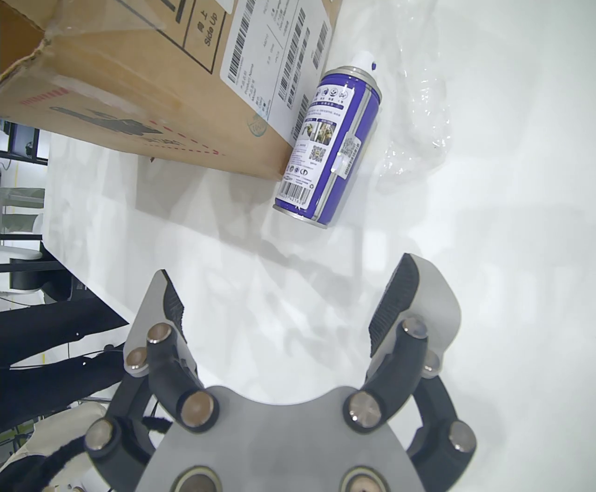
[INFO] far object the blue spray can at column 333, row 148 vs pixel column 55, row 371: Pixel column 55, row 371
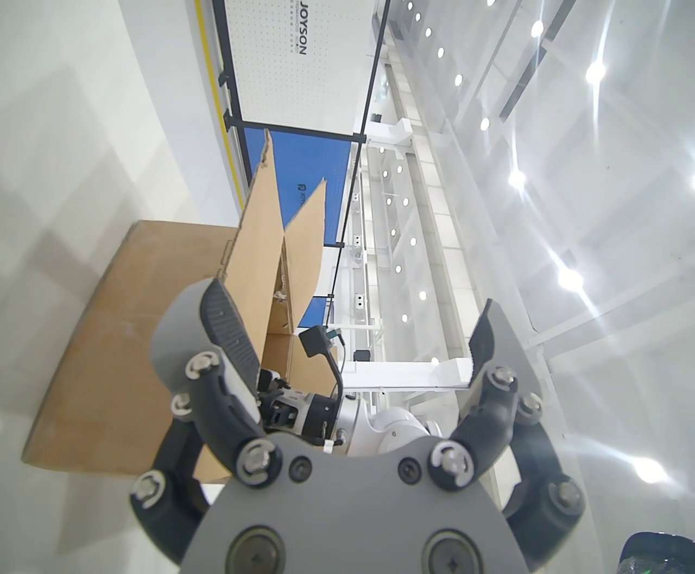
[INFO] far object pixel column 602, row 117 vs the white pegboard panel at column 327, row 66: Pixel column 602, row 117
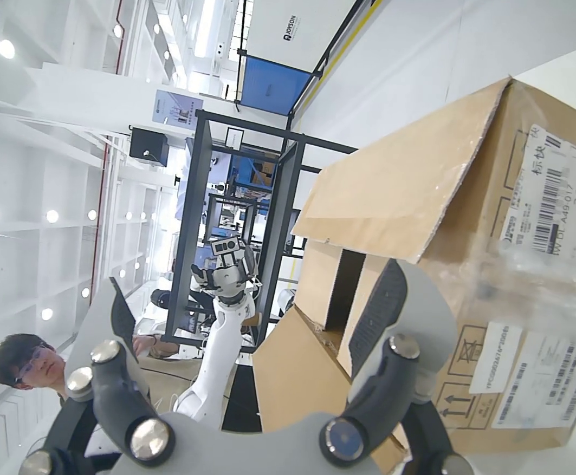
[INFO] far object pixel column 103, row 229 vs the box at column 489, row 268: Pixel column 103, row 229
